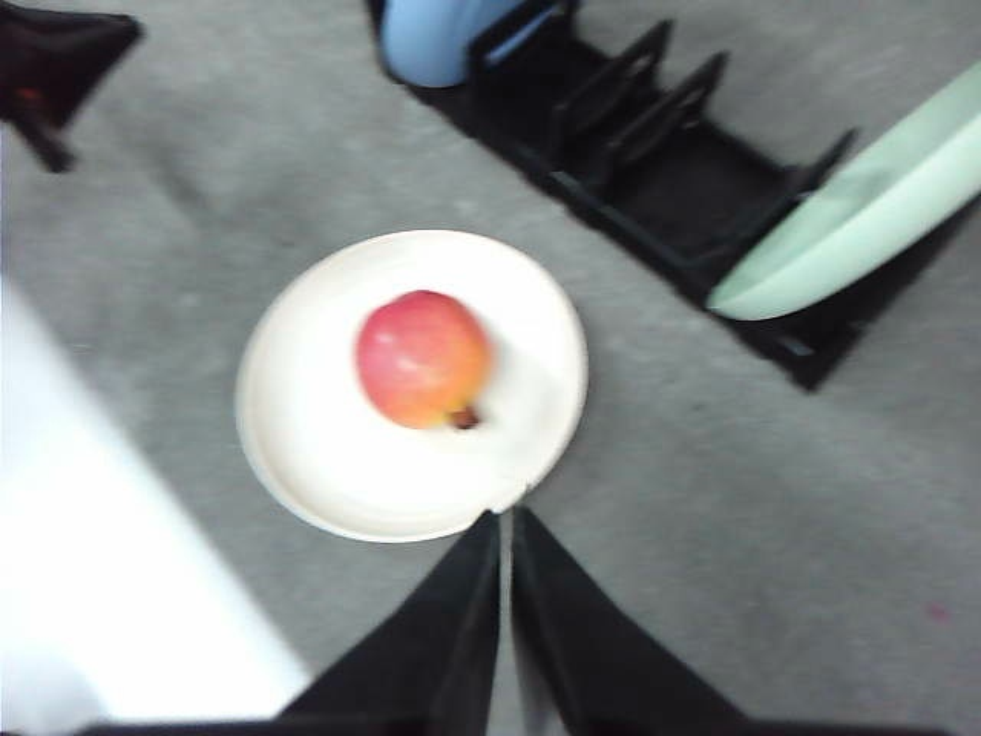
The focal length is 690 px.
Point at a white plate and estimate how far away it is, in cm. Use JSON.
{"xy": [370, 479], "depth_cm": 40.2}
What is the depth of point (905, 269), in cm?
37.2
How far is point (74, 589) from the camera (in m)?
0.39
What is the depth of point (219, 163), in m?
0.52
